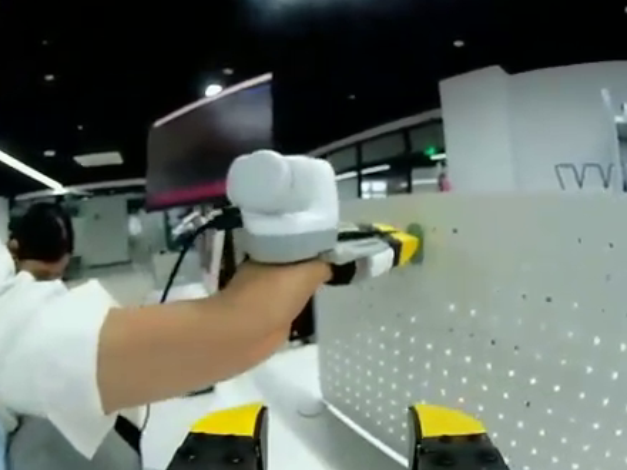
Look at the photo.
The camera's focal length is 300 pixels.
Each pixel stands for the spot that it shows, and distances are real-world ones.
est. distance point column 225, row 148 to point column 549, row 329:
0.842 meters
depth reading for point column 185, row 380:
0.173 meters
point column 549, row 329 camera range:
0.184 meters
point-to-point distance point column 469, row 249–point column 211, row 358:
0.237 meters
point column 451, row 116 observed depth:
2.678 meters
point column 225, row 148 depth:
0.820 meters
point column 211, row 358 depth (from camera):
0.179 meters
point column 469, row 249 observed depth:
0.256 meters
